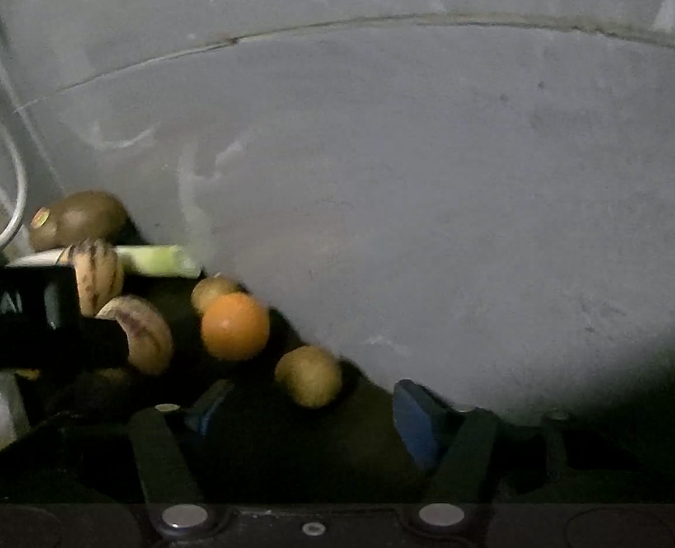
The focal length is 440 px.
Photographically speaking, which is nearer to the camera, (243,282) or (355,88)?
(355,88)

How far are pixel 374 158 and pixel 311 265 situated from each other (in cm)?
6.6

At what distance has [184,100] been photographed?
0.504 feet

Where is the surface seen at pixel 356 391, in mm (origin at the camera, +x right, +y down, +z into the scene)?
(8, 51, 184)

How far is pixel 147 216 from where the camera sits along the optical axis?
29.4cm

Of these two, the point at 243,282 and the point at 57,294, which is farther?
the point at 243,282

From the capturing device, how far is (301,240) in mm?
160

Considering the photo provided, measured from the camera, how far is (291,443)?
17.1 centimetres

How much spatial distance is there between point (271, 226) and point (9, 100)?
58.5 cm

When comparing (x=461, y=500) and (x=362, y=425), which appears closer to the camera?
(x=461, y=500)

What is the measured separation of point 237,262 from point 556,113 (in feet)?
0.58

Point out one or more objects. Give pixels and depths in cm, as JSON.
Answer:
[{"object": "small brown fruit", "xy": [309, 376], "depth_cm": 16.9}]

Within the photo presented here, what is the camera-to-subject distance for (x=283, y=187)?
146 mm

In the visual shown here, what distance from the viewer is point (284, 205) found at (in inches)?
6.00

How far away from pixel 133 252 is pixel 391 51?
0.808ft

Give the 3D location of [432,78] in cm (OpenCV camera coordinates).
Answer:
(1.9, -3.9, 8.0)

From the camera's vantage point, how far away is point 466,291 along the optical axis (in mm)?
114

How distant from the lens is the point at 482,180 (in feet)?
0.29
